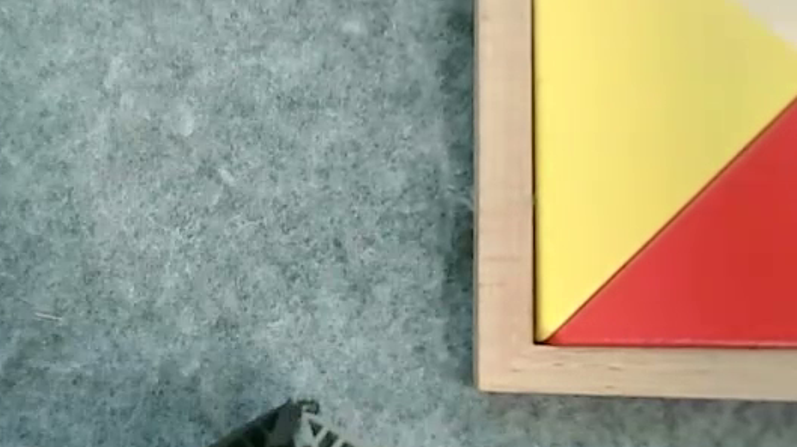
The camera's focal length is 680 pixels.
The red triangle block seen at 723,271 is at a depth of 0.119 m.
